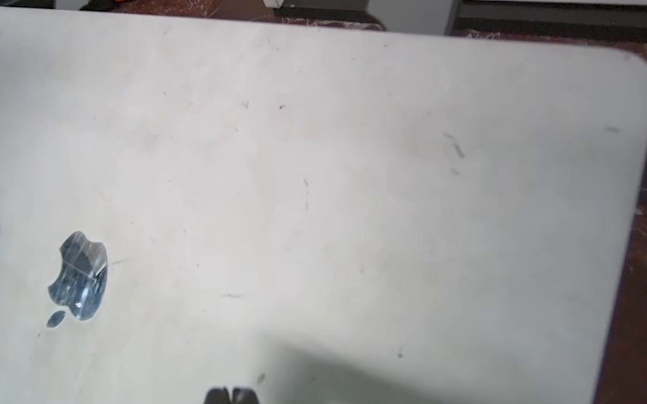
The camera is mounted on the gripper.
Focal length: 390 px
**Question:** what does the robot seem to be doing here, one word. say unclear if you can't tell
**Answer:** unclear

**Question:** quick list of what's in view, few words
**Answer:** scuffed silver laptop lid, apple logo, dark gripper tips, reddish-brown surface

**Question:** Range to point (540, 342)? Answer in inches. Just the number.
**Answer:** 4.2

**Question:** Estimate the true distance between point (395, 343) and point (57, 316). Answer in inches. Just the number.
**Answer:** 4.9

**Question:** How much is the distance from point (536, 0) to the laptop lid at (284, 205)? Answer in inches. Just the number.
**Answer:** 9.4

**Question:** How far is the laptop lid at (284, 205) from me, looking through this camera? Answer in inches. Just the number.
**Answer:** 5.0

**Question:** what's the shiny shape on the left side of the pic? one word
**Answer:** logo

